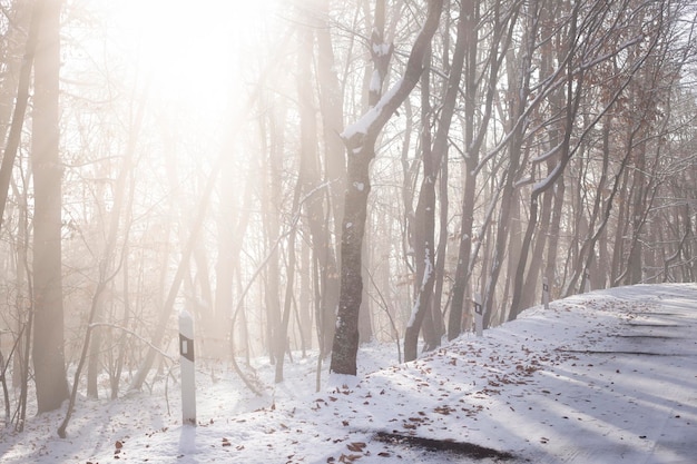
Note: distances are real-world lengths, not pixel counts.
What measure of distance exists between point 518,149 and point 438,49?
9.11 meters

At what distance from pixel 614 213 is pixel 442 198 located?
78.6ft

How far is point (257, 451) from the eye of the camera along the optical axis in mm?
5562

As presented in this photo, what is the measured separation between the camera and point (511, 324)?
14406mm

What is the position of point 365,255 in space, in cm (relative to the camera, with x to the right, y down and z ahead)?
(65, 88, 2312)

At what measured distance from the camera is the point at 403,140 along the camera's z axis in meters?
23.2

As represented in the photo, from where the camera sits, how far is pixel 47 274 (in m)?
13.5

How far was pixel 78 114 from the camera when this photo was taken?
20828mm

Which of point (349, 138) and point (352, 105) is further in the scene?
point (352, 105)

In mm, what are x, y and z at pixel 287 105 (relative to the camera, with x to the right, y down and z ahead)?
(-2524, -5280, 25656)

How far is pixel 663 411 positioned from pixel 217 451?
14.6 feet

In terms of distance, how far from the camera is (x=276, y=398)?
1623 cm

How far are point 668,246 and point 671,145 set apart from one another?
16797 millimetres

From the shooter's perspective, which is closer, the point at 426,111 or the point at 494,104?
the point at 426,111

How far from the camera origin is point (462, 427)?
605cm

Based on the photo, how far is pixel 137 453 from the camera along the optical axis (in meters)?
5.51

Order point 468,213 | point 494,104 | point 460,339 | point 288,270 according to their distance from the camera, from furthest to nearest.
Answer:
point 494,104 > point 288,270 > point 468,213 > point 460,339

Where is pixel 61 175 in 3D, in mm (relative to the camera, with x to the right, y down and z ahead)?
(-6413, -1270, 13797)

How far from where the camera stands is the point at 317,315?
744 inches

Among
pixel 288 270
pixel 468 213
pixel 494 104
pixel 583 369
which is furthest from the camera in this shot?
pixel 494 104

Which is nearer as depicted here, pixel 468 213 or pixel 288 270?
pixel 468 213

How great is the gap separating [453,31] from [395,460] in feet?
63.3

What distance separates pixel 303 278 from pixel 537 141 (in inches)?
645
